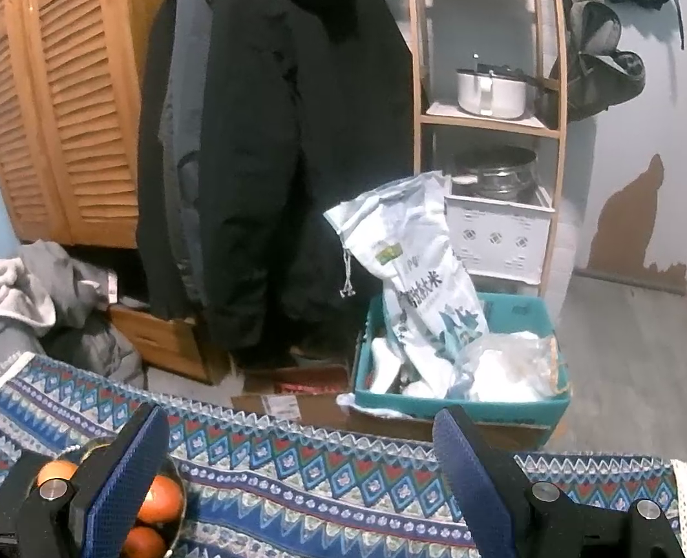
The real-world distance between point column 384, row 218 and point column 363, row 549 is approximately 45.4 cm.
Point column 29, row 462 appears at a camera distance of 41.4 cm.
The camera sees point column 55, row 166 at a depth of 80.1 cm.
Point column 291, row 161 has a depth from the camera of 60.9 cm.
Of point column 363, row 549 and point column 49, row 241, the lower depth value goes to point column 363, row 549.
The distance from point column 291, row 161 to point column 76, row 290 is 67.9 cm.
The range from the camera to point column 76, row 290 is 85.6 cm.
